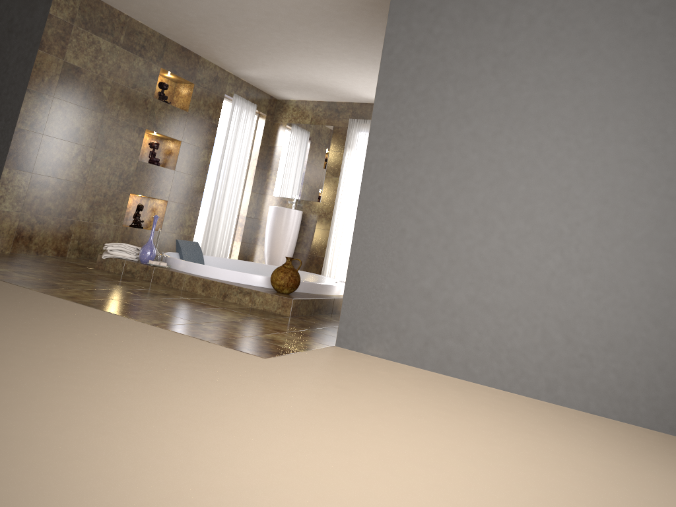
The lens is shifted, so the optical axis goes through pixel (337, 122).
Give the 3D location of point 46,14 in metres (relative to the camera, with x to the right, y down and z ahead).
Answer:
(-2.65, -0.98, 5.18)

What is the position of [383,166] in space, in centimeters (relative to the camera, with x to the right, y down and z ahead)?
(27, 26, 335)

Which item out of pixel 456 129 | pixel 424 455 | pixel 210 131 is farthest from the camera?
pixel 210 131

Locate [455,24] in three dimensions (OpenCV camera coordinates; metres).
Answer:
(0.70, -0.58, 3.38)

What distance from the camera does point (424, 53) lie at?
135 inches

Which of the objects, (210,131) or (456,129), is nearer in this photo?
(456,129)

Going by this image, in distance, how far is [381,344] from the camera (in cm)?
308

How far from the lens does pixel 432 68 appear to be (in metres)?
3.38

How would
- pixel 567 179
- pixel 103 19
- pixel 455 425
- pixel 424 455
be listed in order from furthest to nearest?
pixel 103 19 → pixel 567 179 → pixel 455 425 → pixel 424 455

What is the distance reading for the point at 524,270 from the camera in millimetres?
2865

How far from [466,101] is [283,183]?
5196 millimetres

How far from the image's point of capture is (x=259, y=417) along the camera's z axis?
68.8 inches

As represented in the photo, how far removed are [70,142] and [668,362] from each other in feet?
16.5

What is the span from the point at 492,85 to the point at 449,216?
2.53ft

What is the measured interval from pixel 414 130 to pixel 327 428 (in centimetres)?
186

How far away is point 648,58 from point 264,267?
452 cm

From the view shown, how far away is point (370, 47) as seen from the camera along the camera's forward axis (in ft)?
18.6

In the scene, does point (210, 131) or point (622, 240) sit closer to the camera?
point (622, 240)

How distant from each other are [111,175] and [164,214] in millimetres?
937

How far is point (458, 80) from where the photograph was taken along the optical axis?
3.29 metres

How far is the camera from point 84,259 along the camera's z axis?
5.52 m

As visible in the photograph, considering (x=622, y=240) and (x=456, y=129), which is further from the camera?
(x=456, y=129)

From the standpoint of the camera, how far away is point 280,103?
851cm
